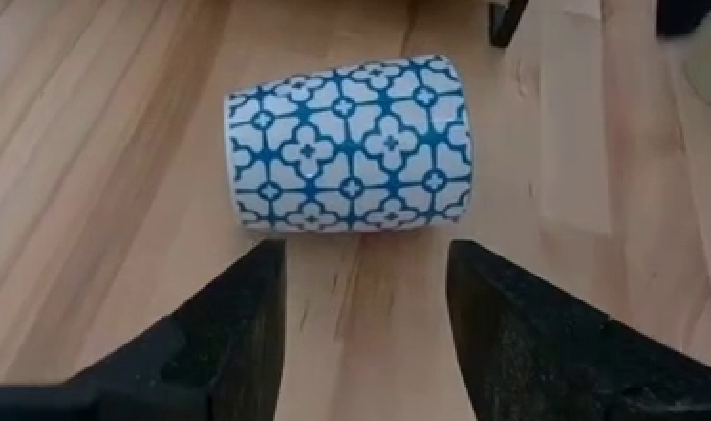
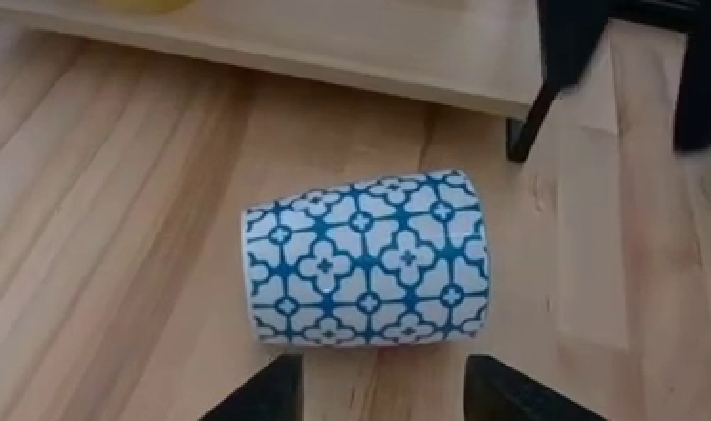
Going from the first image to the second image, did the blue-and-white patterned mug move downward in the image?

Yes

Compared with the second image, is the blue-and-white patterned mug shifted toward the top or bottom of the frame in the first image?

Top

